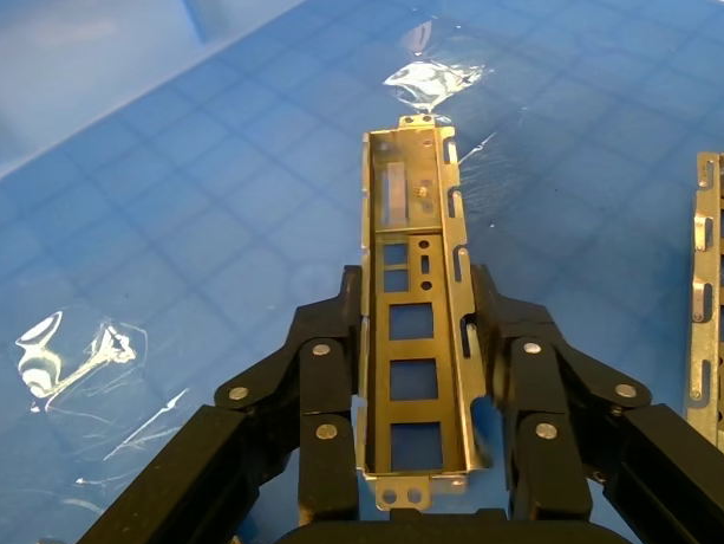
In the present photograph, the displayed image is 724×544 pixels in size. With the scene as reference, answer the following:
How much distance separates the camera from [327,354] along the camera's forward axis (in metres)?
0.118

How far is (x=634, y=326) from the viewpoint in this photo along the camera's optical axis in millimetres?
169

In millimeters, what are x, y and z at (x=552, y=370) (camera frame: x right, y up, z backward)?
(41, -21, -108)

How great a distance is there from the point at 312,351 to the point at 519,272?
3.98 inches

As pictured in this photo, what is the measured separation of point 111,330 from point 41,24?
157mm

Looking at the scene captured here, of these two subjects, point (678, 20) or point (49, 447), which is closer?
point (49, 447)

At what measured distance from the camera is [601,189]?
0.672 ft

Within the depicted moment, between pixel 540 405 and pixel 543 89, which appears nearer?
pixel 540 405

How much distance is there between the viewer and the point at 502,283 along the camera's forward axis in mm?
188

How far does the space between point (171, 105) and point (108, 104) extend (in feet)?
0.117

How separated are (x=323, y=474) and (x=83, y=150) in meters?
0.256

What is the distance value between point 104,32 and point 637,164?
26.6cm

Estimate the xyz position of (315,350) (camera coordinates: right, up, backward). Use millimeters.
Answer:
(-10, -18, -119)

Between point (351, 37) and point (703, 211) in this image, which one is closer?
point (703, 211)

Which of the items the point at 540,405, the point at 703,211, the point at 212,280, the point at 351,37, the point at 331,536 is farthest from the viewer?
the point at 351,37

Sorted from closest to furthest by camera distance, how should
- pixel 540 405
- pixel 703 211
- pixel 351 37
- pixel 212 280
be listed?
pixel 540 405, pixel 703 211, pixel 212 280, pixel 351 37

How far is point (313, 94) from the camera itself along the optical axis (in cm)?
27.3

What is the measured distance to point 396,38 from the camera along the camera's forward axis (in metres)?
0.290

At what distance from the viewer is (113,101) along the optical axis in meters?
0.290

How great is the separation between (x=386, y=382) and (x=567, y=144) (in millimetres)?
138

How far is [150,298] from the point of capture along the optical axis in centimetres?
21.4

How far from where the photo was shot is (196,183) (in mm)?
248

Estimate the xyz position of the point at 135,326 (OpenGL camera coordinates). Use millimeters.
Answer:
(-89, -22, -207)
